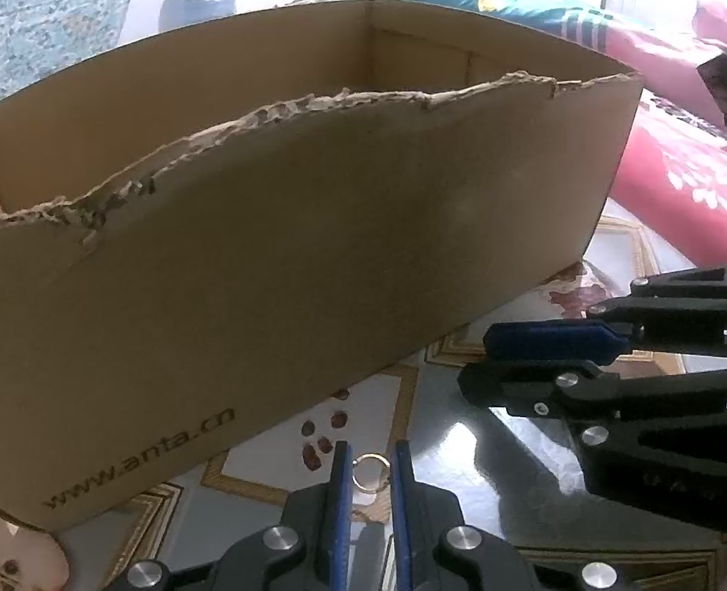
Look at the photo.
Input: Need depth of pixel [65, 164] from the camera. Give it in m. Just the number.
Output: 0.230
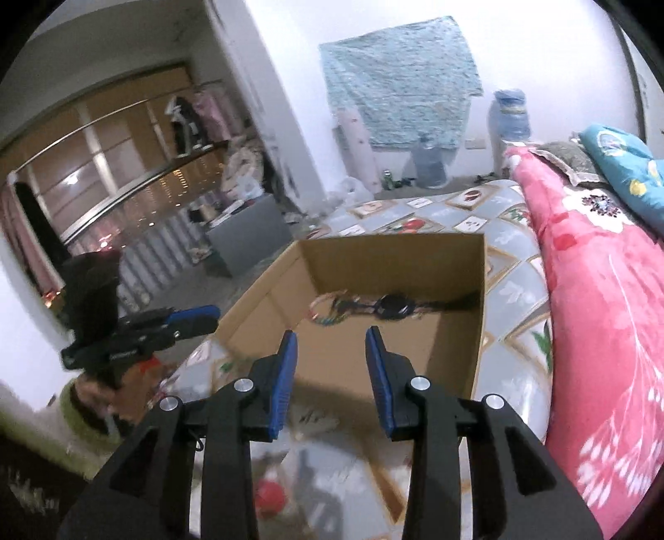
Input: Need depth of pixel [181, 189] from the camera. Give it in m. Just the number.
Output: 2.342
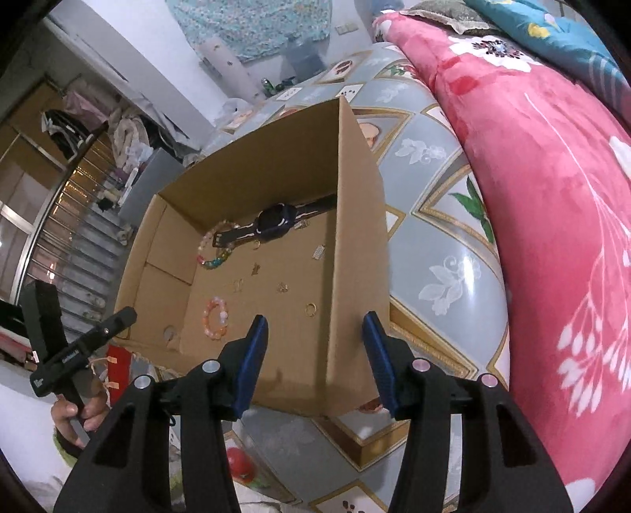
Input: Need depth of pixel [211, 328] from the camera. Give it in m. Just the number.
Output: 0.288
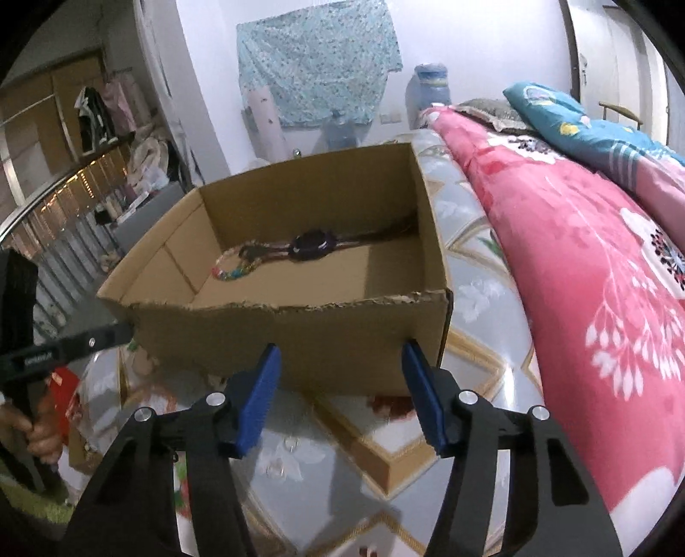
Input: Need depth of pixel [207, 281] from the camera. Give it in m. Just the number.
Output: 0.341
